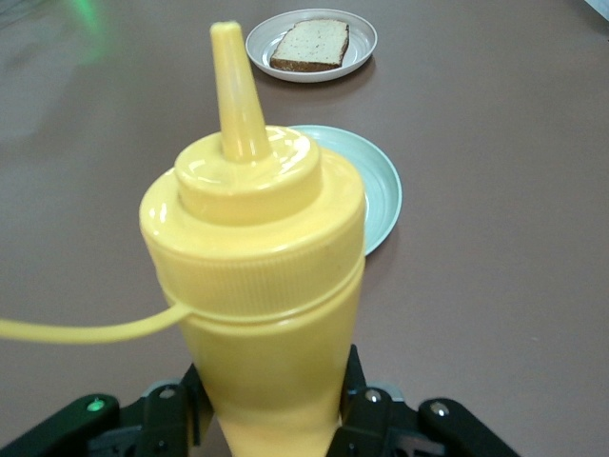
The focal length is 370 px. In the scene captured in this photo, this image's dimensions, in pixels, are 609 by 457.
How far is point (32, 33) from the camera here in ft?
2.203

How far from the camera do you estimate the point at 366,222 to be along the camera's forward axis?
0.362 metres

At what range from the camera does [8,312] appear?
13.22 inches

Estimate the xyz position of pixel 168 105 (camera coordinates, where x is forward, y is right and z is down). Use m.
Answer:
(0.515, -0.194, -0.175)

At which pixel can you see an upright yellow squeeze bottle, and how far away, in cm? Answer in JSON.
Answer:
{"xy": [257, 276], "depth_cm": 7.4}

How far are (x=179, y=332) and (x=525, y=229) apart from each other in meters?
0.338

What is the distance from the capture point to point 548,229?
1.166 ft

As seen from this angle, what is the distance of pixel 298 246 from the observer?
7.4cm

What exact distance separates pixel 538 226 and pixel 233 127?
370mm

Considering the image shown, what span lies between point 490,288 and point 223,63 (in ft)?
1.040

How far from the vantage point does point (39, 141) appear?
48.4 cm

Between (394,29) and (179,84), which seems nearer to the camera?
(179,84)

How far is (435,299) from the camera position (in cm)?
32.0

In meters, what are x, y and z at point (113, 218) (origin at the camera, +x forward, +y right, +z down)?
(0.396, -0.209, -0.013)

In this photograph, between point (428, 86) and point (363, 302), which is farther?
point (428, 86)

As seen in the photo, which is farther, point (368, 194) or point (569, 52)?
point (569, 52)

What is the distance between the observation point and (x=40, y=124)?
50.6cm

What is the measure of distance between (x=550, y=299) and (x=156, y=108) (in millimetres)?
519
